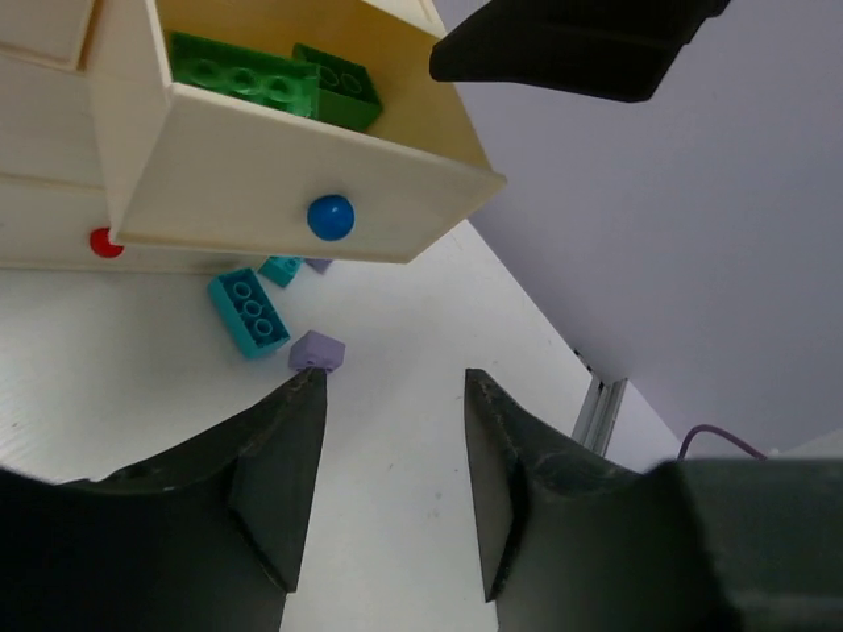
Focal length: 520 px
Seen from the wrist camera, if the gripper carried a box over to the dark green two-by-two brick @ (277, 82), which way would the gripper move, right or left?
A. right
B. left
B.
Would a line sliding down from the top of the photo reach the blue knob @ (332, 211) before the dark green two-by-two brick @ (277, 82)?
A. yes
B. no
B.
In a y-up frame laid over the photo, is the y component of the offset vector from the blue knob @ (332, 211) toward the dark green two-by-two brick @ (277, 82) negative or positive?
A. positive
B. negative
A.
